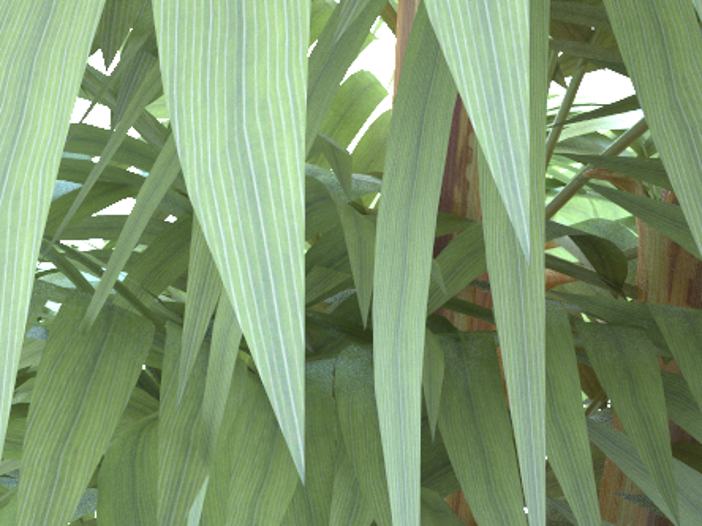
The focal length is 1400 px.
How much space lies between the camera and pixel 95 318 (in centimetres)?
23

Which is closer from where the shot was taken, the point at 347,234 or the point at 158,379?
the point at 347,234

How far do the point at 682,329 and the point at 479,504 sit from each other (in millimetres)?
71

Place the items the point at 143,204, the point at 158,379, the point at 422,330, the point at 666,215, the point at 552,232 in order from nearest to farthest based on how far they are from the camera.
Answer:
the point at 422,330
the point at 143,204
the point at 666,215
the point at 552,232
the point at 158,379

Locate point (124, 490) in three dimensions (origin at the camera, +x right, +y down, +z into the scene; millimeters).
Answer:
(-43, 43, 268)

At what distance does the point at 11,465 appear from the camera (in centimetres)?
42

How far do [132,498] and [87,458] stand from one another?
0.19 ft

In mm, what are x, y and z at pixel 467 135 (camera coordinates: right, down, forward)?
(31, -34, 376)

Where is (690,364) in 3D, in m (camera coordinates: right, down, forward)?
(0.07, 0.02, 0.30)

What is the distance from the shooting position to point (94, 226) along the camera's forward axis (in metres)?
0.36

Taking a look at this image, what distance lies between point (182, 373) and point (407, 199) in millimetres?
45

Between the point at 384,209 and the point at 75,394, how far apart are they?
2.2 inches

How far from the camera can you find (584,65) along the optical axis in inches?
17.4

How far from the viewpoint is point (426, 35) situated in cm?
21

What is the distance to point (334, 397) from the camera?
294mm

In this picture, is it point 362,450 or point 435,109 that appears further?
point 362,450

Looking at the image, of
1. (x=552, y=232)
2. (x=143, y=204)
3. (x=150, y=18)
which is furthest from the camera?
(x=552, y=232)

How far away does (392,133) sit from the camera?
0.21 metres

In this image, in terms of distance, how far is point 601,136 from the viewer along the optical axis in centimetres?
55

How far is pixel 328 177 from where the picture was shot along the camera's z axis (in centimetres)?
36

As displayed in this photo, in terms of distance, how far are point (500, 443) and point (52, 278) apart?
238mm

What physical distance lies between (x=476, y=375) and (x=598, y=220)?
0.29m

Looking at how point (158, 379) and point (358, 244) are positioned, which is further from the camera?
point (158, 379)
